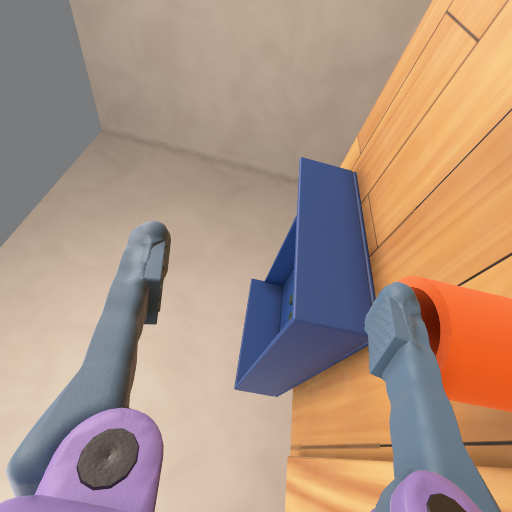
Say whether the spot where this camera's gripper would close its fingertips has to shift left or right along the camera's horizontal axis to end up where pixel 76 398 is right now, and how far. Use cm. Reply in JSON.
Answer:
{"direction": "left", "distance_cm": 4.5}

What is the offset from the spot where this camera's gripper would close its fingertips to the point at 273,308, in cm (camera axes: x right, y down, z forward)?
(4.6, 15.5, 72.7)

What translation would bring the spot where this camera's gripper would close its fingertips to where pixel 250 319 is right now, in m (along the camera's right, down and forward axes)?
(-0.025, 0.180, 0.690)

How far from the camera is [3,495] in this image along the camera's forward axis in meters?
1.265

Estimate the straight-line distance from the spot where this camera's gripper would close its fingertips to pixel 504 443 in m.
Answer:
0.206

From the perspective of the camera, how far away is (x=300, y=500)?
415 mm

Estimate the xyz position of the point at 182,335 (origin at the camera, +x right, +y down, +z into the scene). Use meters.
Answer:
(-0.493, 0.533, 1.844)

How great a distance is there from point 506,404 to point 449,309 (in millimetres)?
57

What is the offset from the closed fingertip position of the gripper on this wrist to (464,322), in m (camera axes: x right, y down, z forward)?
(0.083, 0.019, -0.014)

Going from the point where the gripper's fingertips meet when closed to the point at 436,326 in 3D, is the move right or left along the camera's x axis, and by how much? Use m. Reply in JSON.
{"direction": "right", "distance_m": 0.106}

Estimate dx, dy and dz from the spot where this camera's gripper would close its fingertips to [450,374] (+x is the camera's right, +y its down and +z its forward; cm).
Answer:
(7.6, 4.2, -1.5)

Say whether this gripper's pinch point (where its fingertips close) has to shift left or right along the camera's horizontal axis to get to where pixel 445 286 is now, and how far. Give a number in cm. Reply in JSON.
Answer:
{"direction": "right", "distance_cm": 8.5}

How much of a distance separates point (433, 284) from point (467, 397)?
0.054 meters

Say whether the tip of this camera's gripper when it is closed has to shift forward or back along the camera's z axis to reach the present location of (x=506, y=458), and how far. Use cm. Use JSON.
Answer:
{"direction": "forward", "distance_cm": 4.9}

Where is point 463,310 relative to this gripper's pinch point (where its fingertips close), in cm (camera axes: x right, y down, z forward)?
(8.5, 1.5, -1.1)

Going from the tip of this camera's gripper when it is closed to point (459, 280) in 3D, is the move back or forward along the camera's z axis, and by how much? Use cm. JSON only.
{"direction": "forward", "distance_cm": 11.7}

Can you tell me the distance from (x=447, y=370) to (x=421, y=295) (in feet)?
0.170

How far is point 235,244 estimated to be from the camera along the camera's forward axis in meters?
2.374

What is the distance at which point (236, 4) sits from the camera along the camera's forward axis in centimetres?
192.8

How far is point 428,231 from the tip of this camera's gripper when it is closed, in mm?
254
